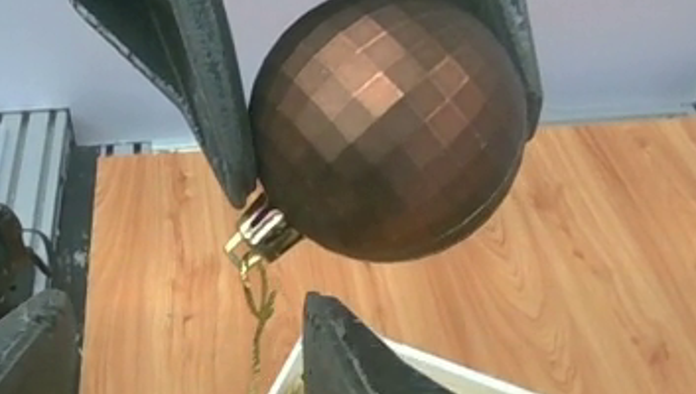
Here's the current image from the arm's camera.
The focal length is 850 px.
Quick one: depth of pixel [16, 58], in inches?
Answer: 33.2 in.
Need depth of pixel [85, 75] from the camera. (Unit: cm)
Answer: 87.2 cm.
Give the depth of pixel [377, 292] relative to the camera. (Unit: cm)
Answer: 74.3 cm.
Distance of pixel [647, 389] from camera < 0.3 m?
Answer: No.
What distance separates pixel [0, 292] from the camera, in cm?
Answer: 59.8 cm.
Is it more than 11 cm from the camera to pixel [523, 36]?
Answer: Yes.
